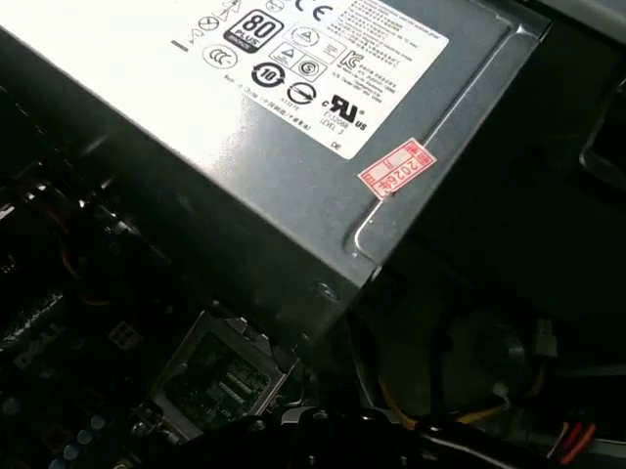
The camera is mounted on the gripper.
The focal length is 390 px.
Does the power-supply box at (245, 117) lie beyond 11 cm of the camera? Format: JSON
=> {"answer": false}
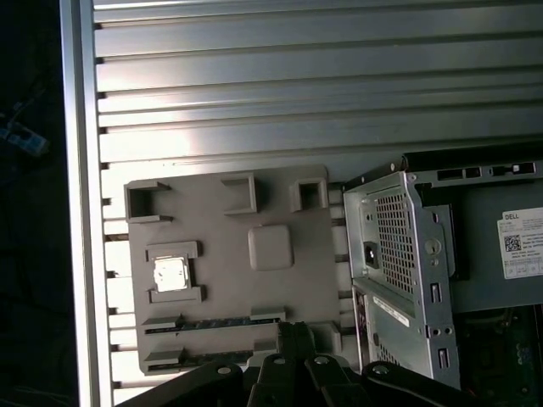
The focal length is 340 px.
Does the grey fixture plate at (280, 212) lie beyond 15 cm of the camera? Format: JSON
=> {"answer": true}
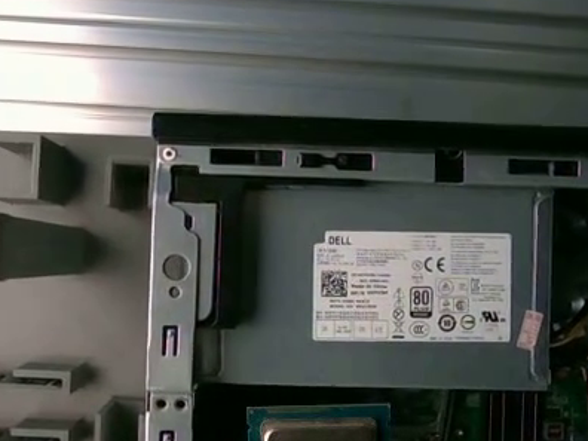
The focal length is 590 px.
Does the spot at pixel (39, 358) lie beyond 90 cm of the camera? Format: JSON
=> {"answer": false}
